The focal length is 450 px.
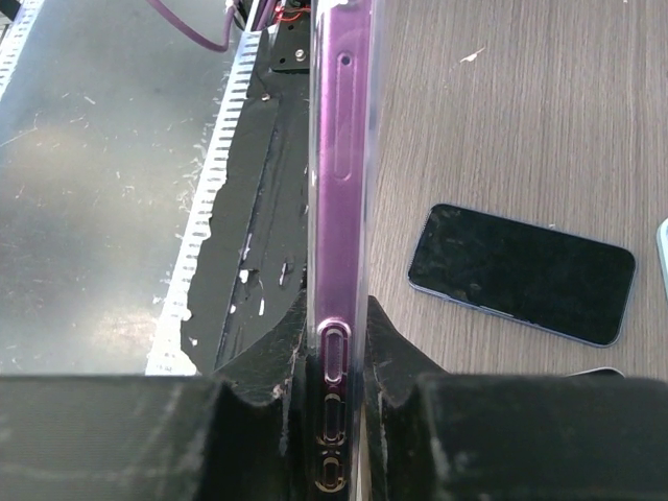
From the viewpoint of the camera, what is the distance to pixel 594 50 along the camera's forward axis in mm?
354

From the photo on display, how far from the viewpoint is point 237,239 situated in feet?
1.322

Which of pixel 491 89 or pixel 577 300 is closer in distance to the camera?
pixel 577 300

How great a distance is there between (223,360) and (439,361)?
0.575 ft

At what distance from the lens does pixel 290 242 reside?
0.388 meters

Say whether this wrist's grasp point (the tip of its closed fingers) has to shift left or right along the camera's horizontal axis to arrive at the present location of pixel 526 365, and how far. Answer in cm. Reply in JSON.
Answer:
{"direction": "right", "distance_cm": 13.0}

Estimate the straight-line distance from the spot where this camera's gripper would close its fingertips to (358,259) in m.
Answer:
0.074

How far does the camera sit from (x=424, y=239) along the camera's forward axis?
344mm

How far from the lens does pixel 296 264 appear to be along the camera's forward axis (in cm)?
38.1

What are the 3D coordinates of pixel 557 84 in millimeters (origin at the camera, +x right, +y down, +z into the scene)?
(180, -134, 355)

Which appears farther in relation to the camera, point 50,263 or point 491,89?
point 50,263

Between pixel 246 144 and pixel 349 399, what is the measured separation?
0.379 metres

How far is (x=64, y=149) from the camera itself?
0.513 meters

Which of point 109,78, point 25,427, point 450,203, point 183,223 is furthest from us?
point 109,78

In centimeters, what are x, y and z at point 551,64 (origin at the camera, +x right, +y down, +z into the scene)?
(17.8, -15.3, 36.2)

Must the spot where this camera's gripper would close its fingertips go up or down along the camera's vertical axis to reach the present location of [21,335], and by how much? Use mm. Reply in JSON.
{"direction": "down", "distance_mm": 67}

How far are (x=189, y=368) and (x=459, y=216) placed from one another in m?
0.253

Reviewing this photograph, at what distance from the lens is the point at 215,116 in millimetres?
457

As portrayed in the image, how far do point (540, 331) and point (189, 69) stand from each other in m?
0.431

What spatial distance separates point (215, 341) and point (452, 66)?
0.313 m

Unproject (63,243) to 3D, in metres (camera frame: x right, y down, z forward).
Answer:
(-0.278, -0.007, 0.469)

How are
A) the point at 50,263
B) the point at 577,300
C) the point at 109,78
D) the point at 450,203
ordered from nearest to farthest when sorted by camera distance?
1. the point at 577,300
2. the point at 450,203
3. the point at 50,263
4. the point at 109,78

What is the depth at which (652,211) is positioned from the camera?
1.002ft

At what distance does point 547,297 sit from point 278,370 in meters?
0.271

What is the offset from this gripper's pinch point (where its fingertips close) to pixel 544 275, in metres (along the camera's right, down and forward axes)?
(0.146, 0.000, 0.160)

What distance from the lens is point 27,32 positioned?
2.002 ft
